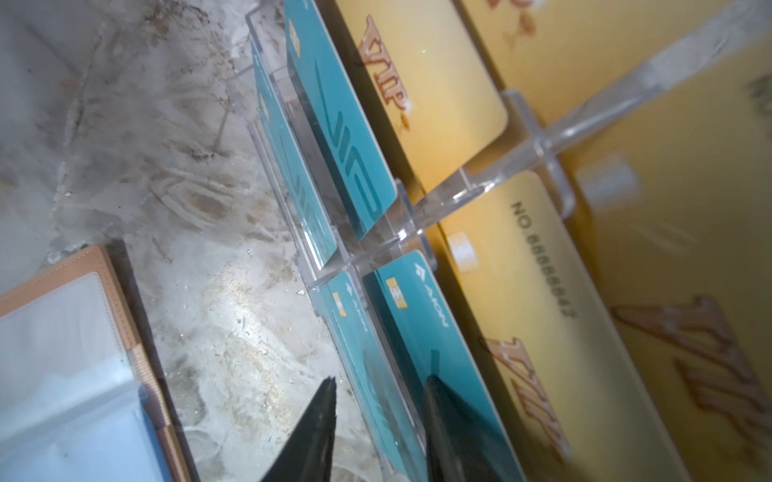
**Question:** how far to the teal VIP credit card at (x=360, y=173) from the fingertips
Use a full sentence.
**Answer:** Distance from the claw tips to the teal VIP credit card at (x=360, y=173) is estimated at 2.8 inches.

